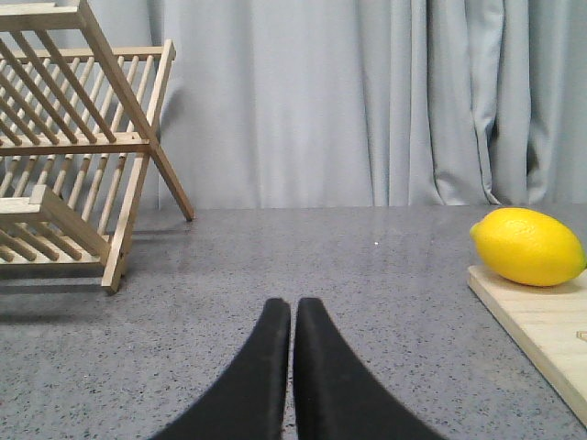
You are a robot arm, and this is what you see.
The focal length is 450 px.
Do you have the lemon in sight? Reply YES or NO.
YES
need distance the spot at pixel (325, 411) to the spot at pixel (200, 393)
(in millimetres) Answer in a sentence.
That's roughly 258 millimetres.
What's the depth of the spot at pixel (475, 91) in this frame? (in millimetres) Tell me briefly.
Roughly 708 millimetres.
